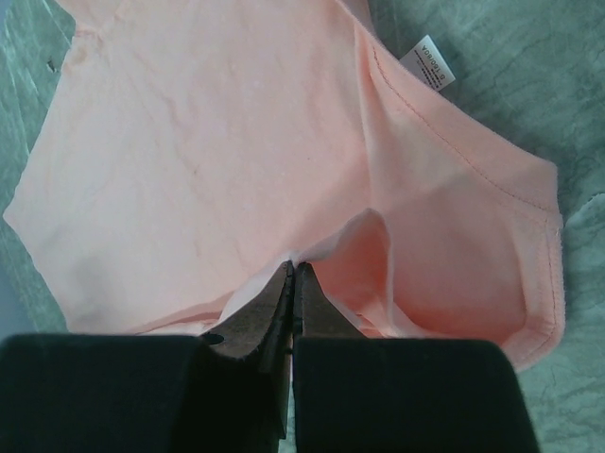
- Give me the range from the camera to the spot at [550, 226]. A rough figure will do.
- 164 millimeters
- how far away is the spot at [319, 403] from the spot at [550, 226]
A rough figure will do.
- 171 millimeters
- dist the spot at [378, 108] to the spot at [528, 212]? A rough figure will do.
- 90 millimeters
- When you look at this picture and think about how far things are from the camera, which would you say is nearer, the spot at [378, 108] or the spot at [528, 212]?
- the spot at [528, 212]
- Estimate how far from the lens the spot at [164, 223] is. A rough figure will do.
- 353 millimeters
